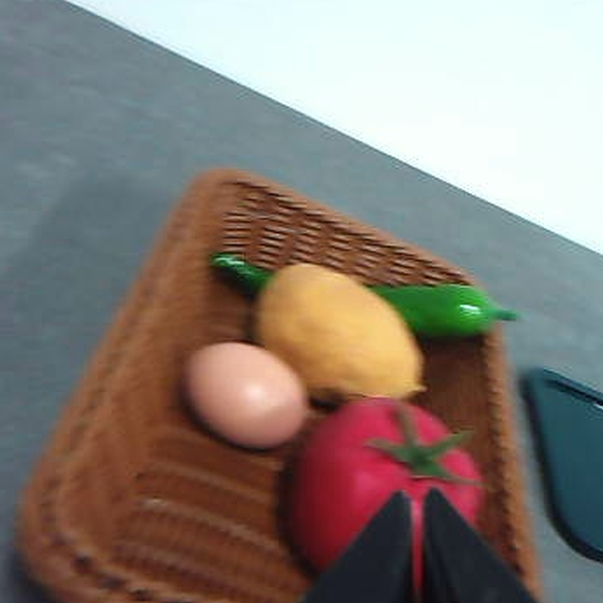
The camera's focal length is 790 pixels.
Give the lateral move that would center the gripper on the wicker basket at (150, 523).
Approximately 10.9cm left.

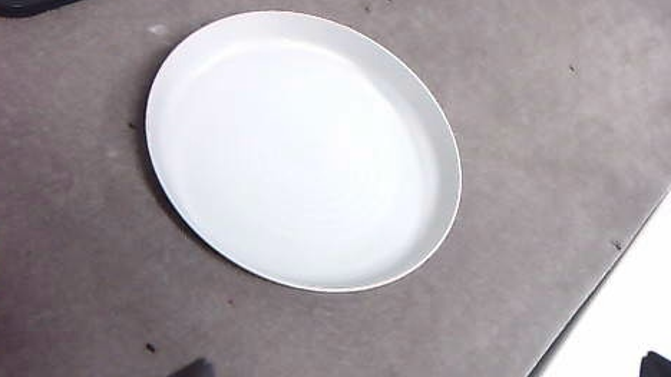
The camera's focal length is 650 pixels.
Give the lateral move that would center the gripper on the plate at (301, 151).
Approximately 7.8cm left.

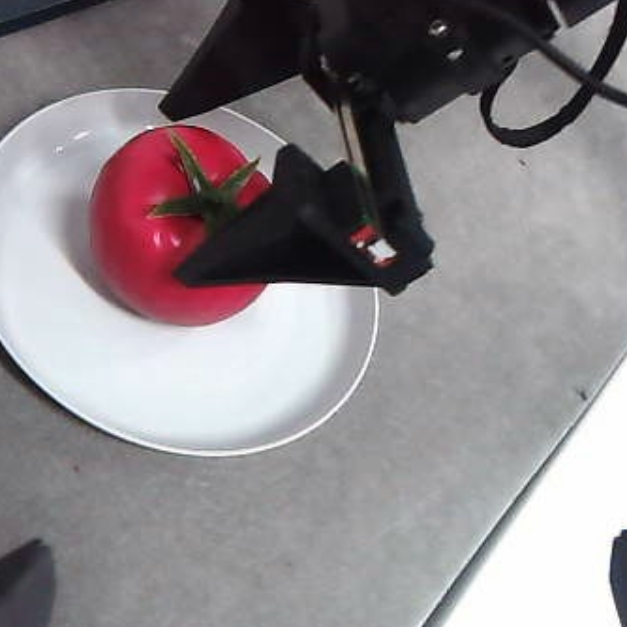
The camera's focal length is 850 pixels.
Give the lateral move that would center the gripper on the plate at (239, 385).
Approximately 4.4cm left.

